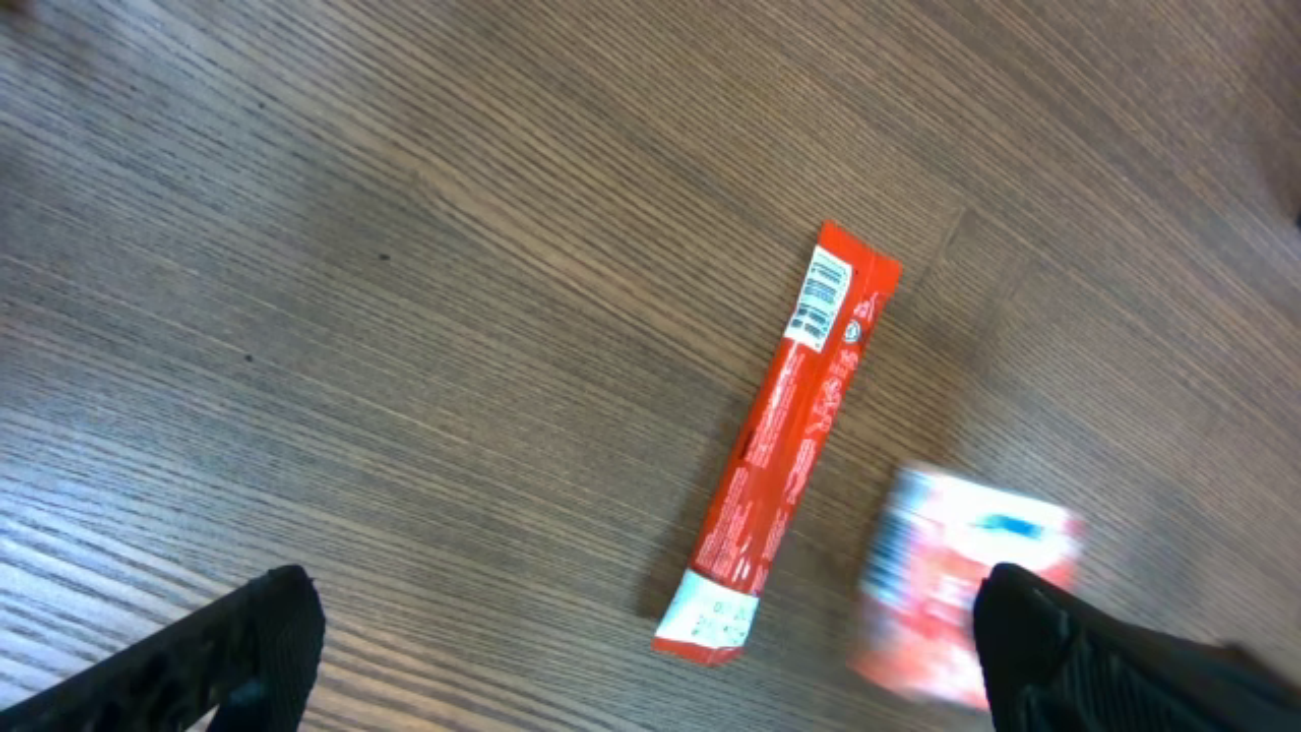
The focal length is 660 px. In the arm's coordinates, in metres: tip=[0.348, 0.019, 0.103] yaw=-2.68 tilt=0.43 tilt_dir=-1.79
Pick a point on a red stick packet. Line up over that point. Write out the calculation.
Red stick packet: at (850, 277)
Spot straight below the gripper: (546, 425)
Error right in the picture ≈ 0.105 m
Error up in the picture ≈ 0.047 m
Picture right, in the arm's axes = (cos(yaw), sin(yaw)) = (cos(-2.68), sin(-2.68)) = (-0.895, -0.445)
Picture up, in the arm's axes = (-sin(yaw), cos(yaw)) = (0.445, -0.895)
Move = error right * picture right + error up * picture up = 0.105 * (-0.895, -0.445) + 0.047 * (0.445, -0.895) = (-0.073, -0.089) m
New position = tip + move = (0.348, 0.019) + (-0.073, -0.089) = (0.275, -0.070) m
Length of the move = sqrt((-0.073)^2 + (-0.089)^2) = 0.115 m
Lined up before the move (within 0.02 m)? 0.115 >= 0.02, so no
